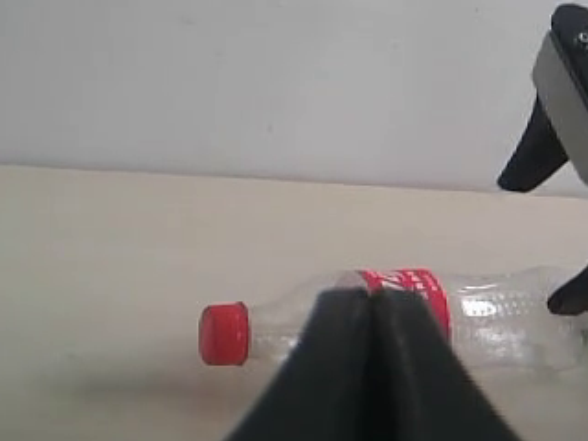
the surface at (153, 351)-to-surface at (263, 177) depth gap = 9 inches
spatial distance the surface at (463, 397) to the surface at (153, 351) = 18 inches
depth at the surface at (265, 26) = 27 inches
